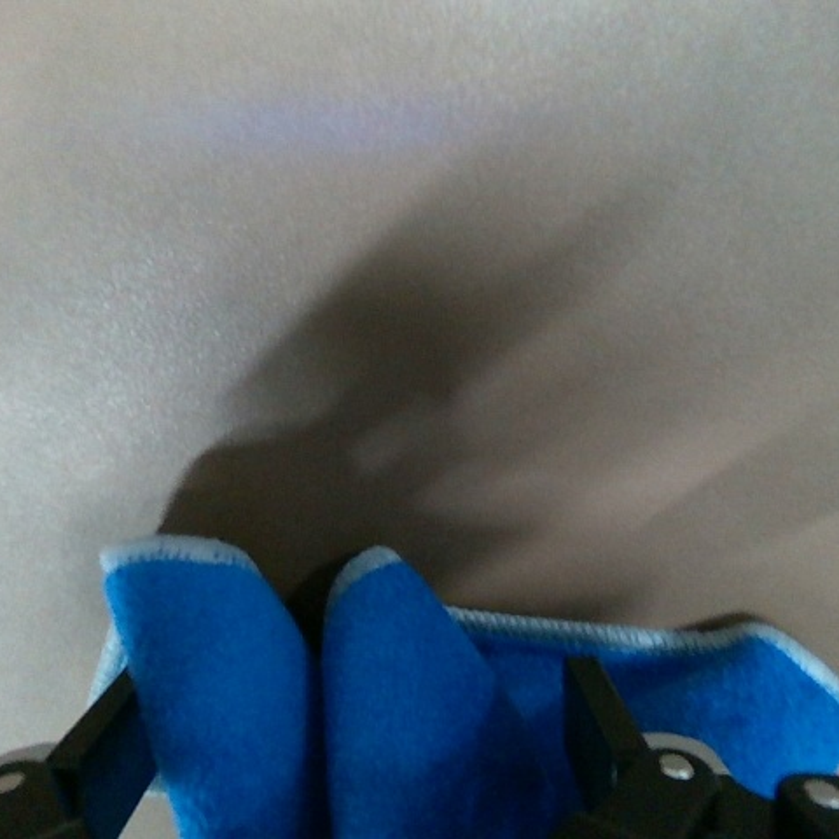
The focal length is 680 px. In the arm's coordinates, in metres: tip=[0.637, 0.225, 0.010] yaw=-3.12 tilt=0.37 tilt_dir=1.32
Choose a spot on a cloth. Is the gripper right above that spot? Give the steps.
Cloth: at (420, 726)
Where the gripper would land: (367, 668)
Gap right in the image ≈ 0.015 m
Gap up in the image ≈ 0.014 m, ignoring height (the point only appears below the landing spot because of the viewpoint)
Image right, in the arm's axes = (cos(yaw), sin(yaw)) = (cos(-3.12), sin(-3.12)) = (-1.000, -0.022)
Image up, in the arm's axes = (-sin(yaw), cos(yaw)) = (0.022, -1.000)
Move = gap right × image right + gap up × image up = 0.015 × (-1.000, -0.022) + 0.014 × (0.022, -1.000) = (-0.015, -0.014) m
Goal = tip + move = (0.637, 0.225) + (-0.015, -0.014) = (0.622, 0.211) m
Length of the move = √((-0.015)² + (-0.014)²) = 0.021 m
Lined up (within 0.02 m)? 0.021 ≥ 0.02, so no
